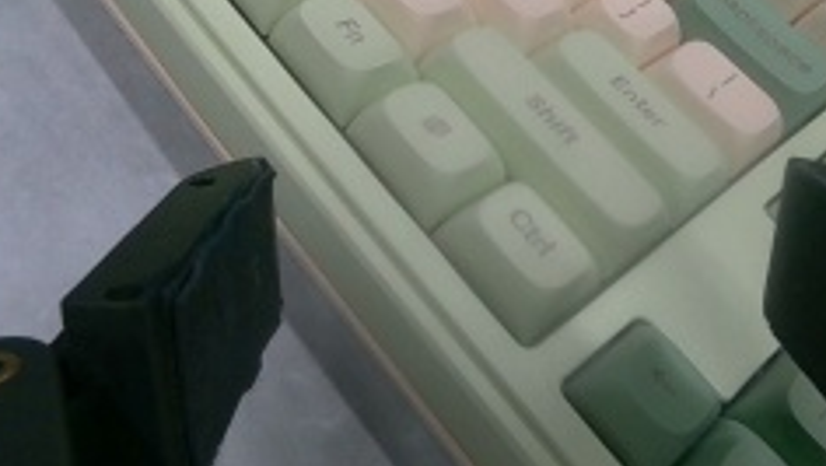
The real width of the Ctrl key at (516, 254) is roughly 2 cm.
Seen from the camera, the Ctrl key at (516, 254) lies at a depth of 12 cm.
